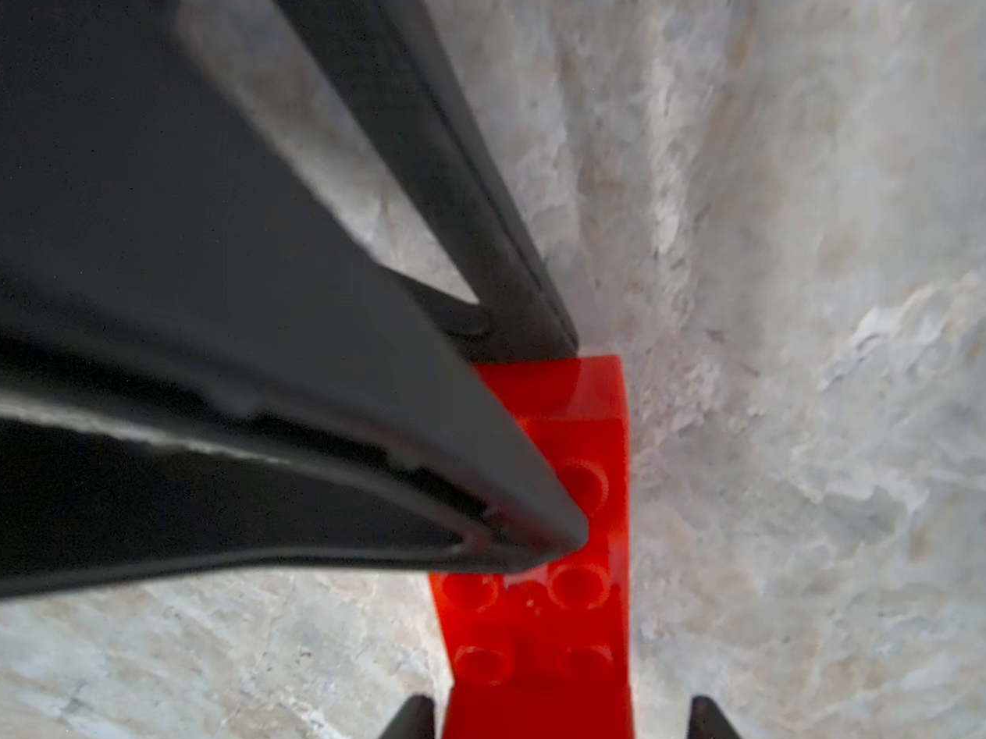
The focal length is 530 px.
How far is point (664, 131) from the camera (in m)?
0.089
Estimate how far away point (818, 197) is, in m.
0.092
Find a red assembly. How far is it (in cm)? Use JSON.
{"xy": [542, 605], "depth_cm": 7.9}
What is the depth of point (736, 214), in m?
0.094
